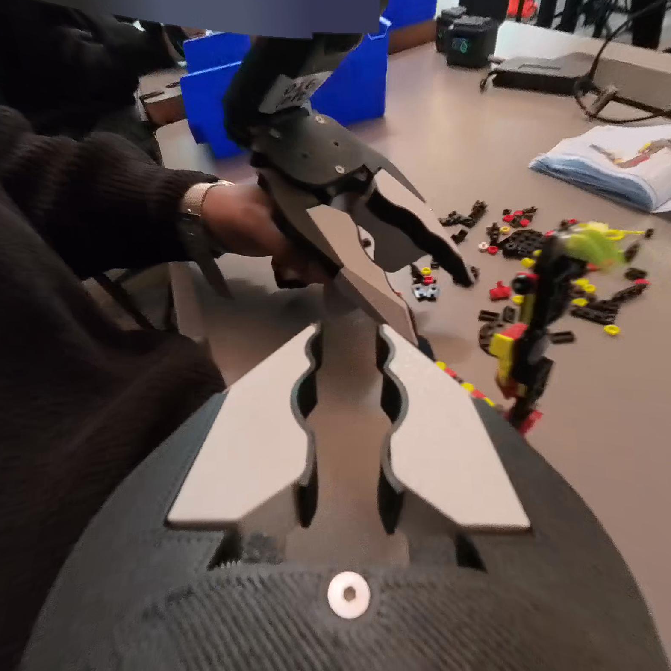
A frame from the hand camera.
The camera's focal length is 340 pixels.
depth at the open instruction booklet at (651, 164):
321 mm
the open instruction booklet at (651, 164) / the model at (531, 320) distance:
318 mm
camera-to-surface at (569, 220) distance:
321 mm
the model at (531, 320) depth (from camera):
143 mm
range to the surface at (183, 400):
224 mm
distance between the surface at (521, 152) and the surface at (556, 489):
469 mm
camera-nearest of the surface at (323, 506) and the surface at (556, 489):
the surface at (556, 489)
